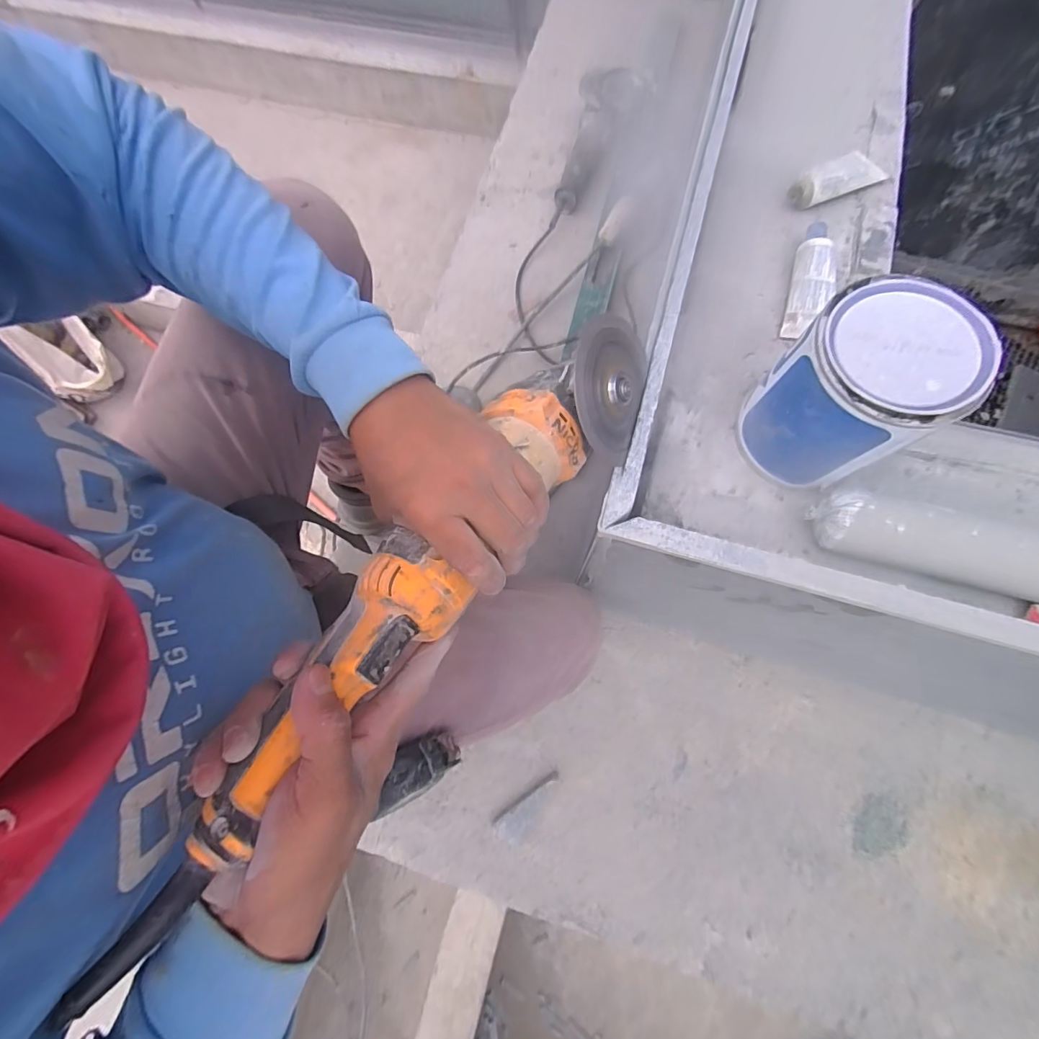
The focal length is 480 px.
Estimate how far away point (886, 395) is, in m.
0.292
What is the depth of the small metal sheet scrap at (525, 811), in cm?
67.8
